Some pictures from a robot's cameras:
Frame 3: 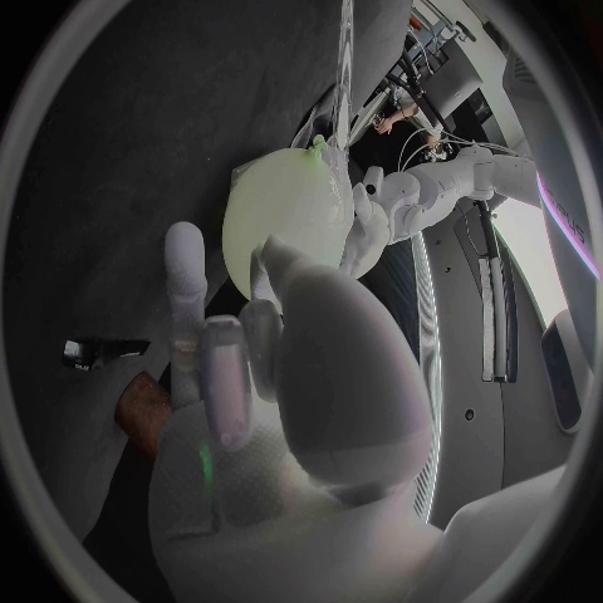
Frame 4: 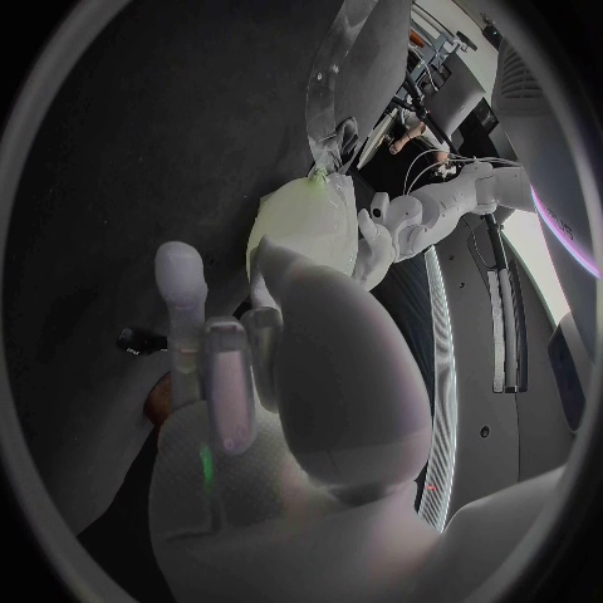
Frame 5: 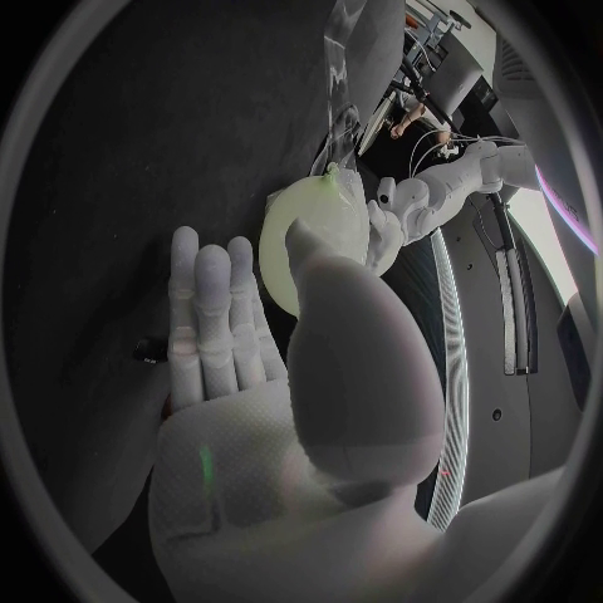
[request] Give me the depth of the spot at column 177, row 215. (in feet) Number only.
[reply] 0.3
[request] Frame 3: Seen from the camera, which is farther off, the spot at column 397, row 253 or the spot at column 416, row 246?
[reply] spot at column 416, row 246
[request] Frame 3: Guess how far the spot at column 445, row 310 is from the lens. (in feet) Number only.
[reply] 4.4
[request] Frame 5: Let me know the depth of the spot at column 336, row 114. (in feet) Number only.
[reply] 0.7
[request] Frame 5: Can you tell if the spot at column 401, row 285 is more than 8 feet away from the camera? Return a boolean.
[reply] false
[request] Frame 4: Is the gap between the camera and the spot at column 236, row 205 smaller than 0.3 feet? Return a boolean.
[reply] false
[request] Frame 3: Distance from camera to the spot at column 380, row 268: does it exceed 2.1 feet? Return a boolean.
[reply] true
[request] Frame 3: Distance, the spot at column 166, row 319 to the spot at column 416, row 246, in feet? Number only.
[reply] 8.9
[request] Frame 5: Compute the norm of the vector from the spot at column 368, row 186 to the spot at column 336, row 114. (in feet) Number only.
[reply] 5.8
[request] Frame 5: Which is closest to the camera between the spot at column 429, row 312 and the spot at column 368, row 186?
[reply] spot at column 429, row 312
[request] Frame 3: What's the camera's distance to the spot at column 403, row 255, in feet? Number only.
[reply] 5.9
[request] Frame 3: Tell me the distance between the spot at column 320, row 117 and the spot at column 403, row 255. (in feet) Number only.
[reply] 6.7
